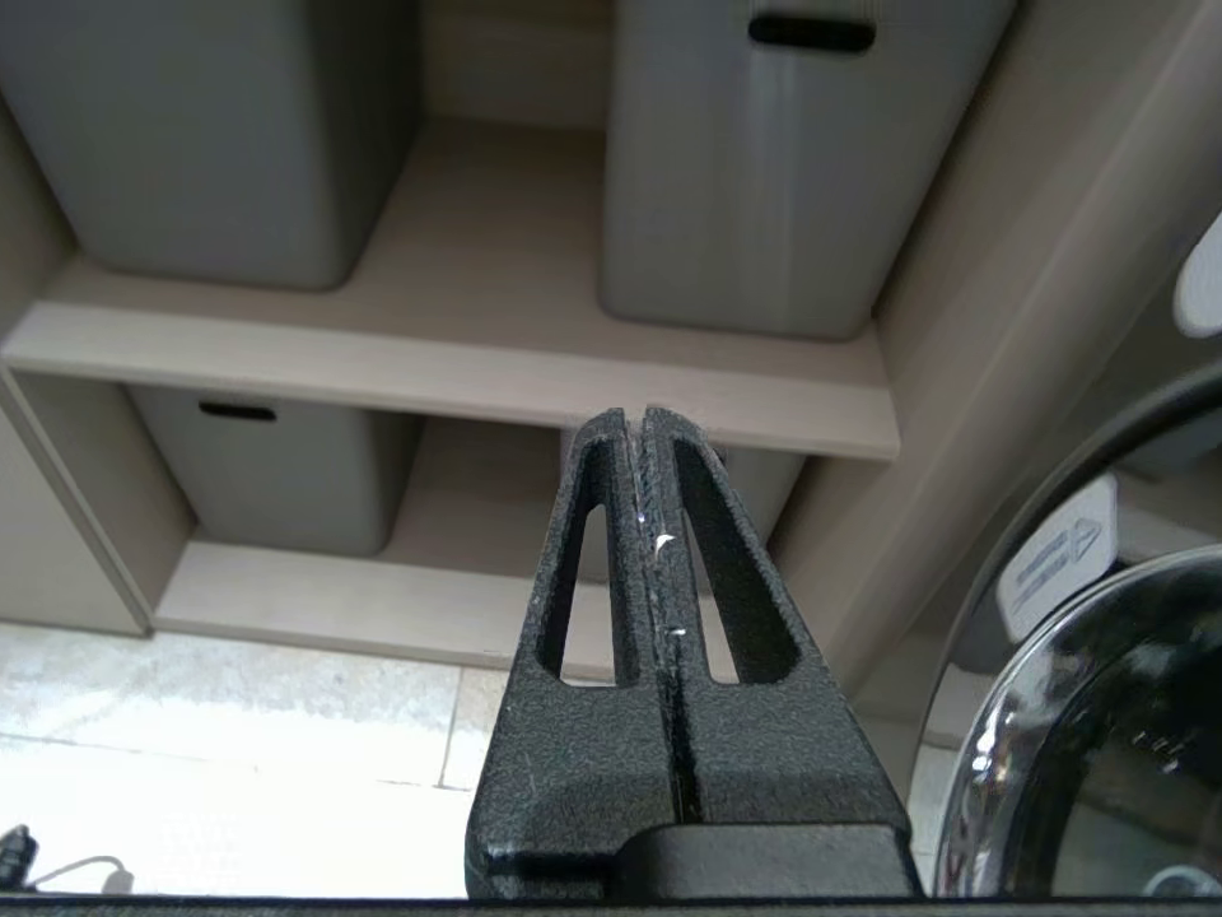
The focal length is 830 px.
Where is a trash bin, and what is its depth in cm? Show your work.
Position in the image: (290, 469)
Endpoints: (167, 461), (403, 487)
Apparent size = √((403 - 167)² + (487 - 461)²) = 237 px
Physical size ≈ 25.4 cm
Depth = focal length · physical size / apparent size = 830 · 25.4 / 237 = 89.0 cm
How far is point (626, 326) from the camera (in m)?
0.707
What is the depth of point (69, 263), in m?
0.704
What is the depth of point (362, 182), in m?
0.710
